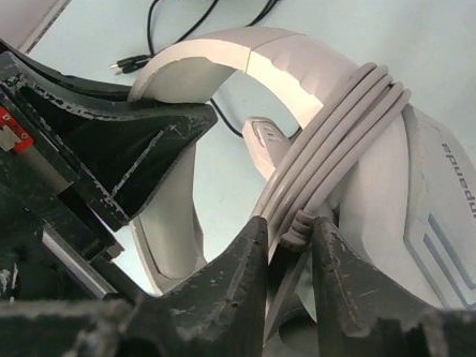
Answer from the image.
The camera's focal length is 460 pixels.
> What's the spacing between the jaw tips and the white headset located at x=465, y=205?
63 mm.
